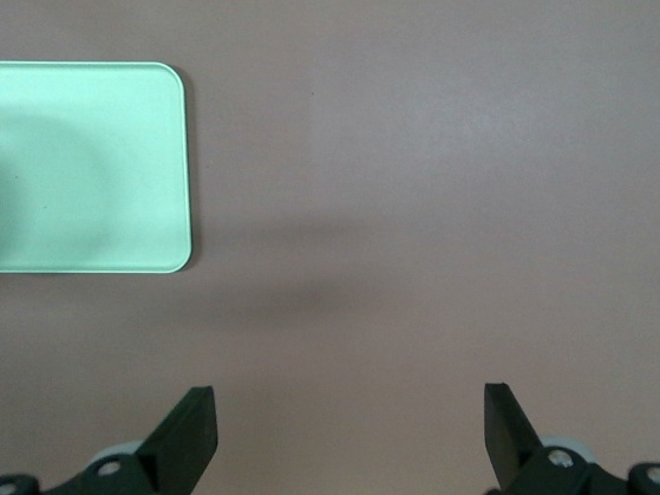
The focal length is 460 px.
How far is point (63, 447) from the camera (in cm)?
63.2
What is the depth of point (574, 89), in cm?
56.8
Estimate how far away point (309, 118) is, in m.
0.575
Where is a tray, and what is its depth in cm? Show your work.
Pixel: (96, 175)
Edges: (95, 63), (95, 272)
Size in pixels = 272 - 63 = 209 px
True size: about 26.7 cm
Distance = focal length * true size / size in pixels = 460 * 26.7 / 209 = 58.8 cm
